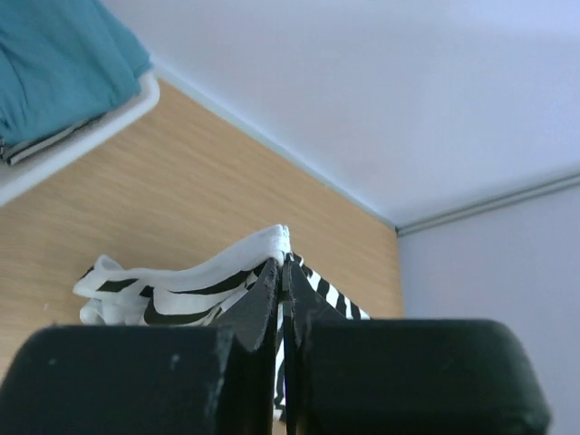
### Say the depth of pixel column 180, row 182. Roughly is fine.
about 0.57 m

### What is the direct line distance between pixel column 180, row 182 and pixel column 269, row 272? Roughly is fine.
about 0.48 m

### Which one is deeper in the image, pixel column 116, row 364 or pixel column 72, row 171?
pixel column 72, row 171

### For this image, is the camera closer to pixel column 540, row 29 or not, when compared with pixel column 458, row 256? Answer yes or no.
yes

